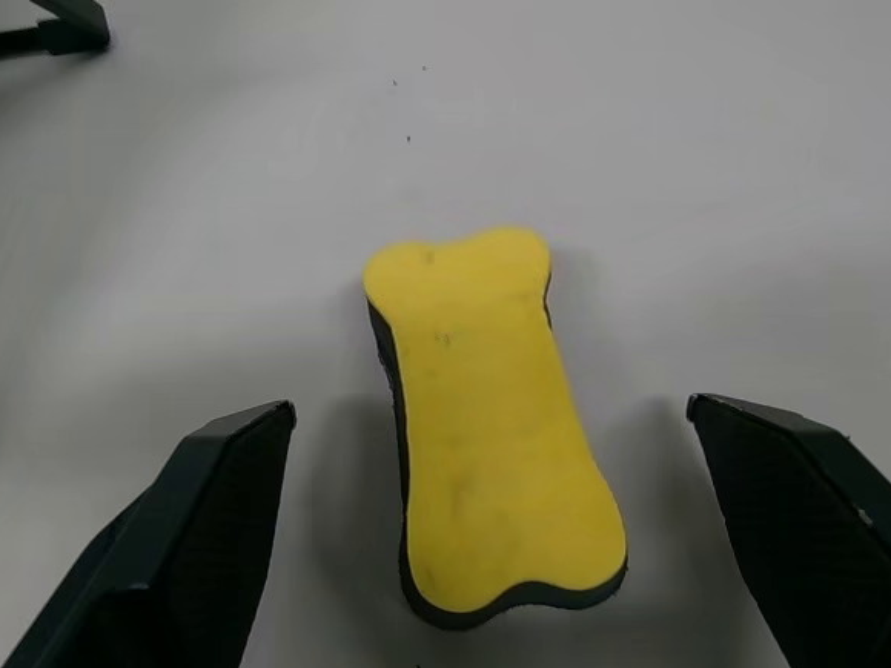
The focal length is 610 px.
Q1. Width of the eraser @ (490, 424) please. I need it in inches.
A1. 1.2 inches

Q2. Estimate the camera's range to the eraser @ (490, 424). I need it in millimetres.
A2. 97 millimetres

